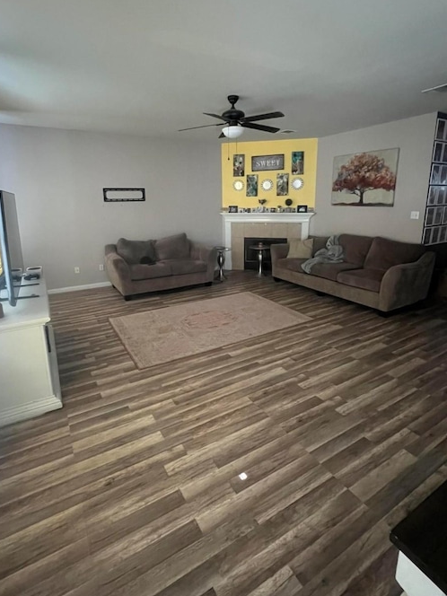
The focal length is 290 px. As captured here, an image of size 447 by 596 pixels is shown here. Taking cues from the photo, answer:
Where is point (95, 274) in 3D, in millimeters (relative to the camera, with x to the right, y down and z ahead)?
(-2298, -465, 5203)

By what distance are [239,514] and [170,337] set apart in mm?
1999

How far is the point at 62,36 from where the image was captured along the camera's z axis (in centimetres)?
181

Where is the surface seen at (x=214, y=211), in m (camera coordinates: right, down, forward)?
(-0.19, -1.85, 5.98)

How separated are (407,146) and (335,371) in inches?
142

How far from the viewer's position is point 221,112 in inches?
140

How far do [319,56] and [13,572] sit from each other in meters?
3.57

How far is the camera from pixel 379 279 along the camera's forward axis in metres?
3.92

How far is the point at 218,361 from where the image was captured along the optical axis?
2.89 metres

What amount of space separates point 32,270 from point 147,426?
262 cm

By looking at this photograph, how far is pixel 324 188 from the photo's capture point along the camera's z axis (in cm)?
543

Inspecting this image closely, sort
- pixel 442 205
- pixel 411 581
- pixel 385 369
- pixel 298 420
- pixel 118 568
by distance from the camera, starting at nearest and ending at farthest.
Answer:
pixel 411 581 → pixel 118 568 → pixel 298 420 → pixel 385 369 → pixel 442 205

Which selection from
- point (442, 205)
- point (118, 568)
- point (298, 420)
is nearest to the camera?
point (118, 568)

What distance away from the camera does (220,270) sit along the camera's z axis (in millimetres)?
5733

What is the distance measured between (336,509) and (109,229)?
492 cm

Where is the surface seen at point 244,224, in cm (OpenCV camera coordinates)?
(43, -157, 601)

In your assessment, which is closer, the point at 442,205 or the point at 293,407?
the point at 293,407

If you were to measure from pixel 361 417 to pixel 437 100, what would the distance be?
3715 mm

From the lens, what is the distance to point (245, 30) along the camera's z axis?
179 cm

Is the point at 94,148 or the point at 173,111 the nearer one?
the point at 173,111

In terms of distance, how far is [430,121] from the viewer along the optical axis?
3.86 m

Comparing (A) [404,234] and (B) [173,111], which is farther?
(A) [404,234]

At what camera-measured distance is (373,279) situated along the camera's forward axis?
3.93 meters
